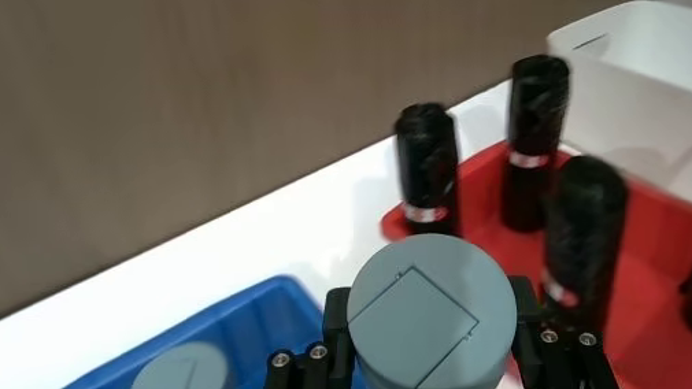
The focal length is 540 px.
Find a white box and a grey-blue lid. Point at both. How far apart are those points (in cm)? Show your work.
White box: at (647, 119), depth ≈ 50.0 cm
Grey-blue lid: at (430, 302), depth ≈ 16.5 cm
Offset in the image plane ≈ 22.3 cm
Depth offset = 50.0 - 16.5 = 33.5 cm
Straight-line distance = sqrt(offset in the image plane^2 + depth offset^2) = sqrt(22.3^2 + 33.5^2) = 40.2 cm
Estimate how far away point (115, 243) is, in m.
0.467
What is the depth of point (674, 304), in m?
0.405
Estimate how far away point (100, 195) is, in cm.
44.4
